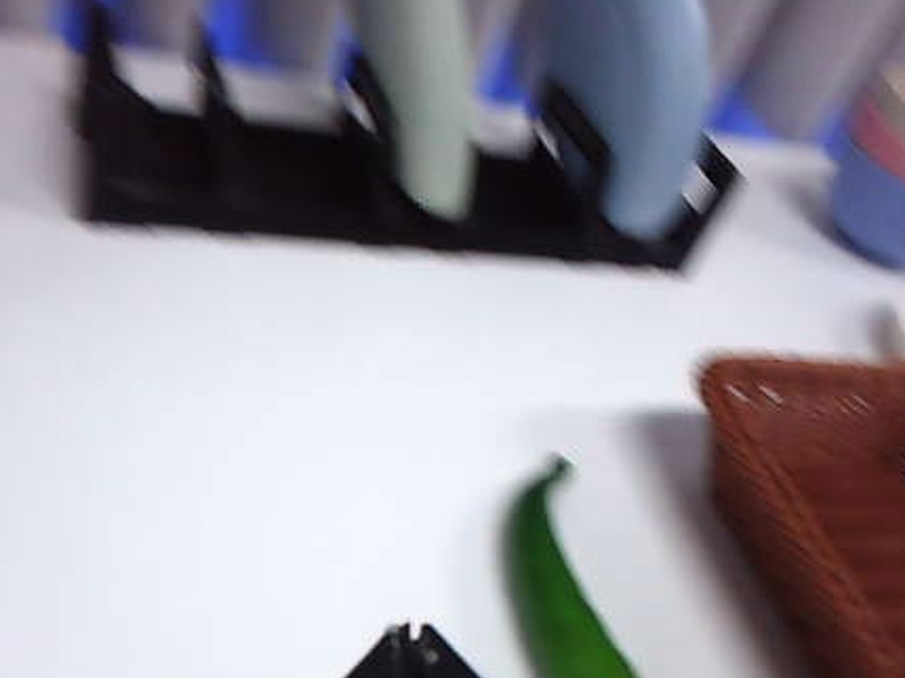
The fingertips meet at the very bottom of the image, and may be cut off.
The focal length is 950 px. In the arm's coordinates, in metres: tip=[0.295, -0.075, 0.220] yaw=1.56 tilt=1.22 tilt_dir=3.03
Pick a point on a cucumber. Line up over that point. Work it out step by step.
Cucumber: pixel (573, 630)
Spot straight below the gripper: below the picture
Error right in the picture ≈ 0.111 m
Error up in the picture ≈ 0.153 m
Picture right, in the arm's axes = (cos(yaw), sin(yaw)) = (cos(1.56), sin(1.56)) = (0.011, 1.000)
Picture up, in the arm's axes = (-sin(yaw), cos(yaw)) = (-1.000, 0.011)
Move = error right * picture right + error up * picture up = 0.111 * (0.011, 1.000) + 0.153 * (-1.000, 0.011) = (-0.152, 0.113) m
New position = tip + move = (0.295, -0.075) + (-0.152, 0.113) = (0.143, 0.038) m
Distance to move = sqrt((-0.152)^2 + 0.113^2) = 0.189 m
Lined up to begin with (within 0.02 m)? 0.189 >= 0.02, so no
